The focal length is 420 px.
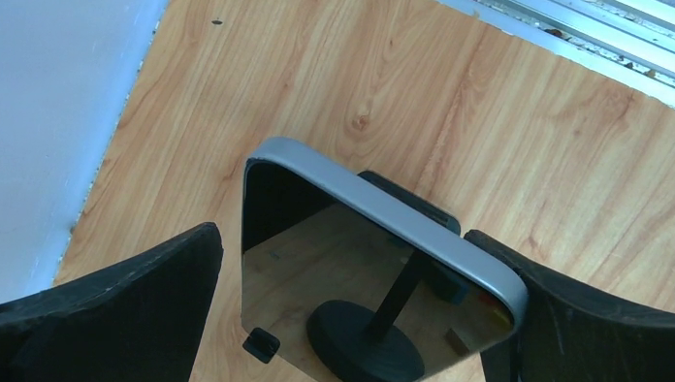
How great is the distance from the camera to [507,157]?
23.7 cm

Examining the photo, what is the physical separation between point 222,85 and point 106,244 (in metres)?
0.14

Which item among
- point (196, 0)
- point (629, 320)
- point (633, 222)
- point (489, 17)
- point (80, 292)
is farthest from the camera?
point (196, 0)

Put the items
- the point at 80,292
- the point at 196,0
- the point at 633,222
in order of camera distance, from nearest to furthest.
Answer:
1. the point at 80,292
2. the point at 633,222
3. the point at 196,0

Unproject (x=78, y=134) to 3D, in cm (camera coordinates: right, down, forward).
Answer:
(-17.2, -3.8, 28.1)

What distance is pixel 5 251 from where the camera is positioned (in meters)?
0.28

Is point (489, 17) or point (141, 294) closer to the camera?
point (141, 294)

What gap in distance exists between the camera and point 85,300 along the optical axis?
84 millimetres

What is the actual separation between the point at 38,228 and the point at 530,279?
320 millimetres

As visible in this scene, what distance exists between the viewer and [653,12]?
24.0 cm

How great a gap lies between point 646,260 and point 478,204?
3.80 inches

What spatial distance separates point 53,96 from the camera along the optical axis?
0.826ft

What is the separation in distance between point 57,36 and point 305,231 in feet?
0.71

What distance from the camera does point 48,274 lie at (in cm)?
30.8

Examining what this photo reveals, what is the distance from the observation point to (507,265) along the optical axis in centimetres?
9.6

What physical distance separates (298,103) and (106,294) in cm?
19.2

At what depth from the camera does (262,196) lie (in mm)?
103

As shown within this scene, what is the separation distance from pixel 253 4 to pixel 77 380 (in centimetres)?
24.2

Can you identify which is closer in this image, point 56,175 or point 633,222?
point 633,222

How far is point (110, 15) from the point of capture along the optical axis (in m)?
0.26

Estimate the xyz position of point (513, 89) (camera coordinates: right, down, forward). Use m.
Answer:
(0.102, -0.059, 0.235)

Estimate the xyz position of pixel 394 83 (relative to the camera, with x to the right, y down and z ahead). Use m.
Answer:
(0.035, -0.065, 0.249)

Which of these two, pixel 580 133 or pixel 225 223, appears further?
pixel 225 223
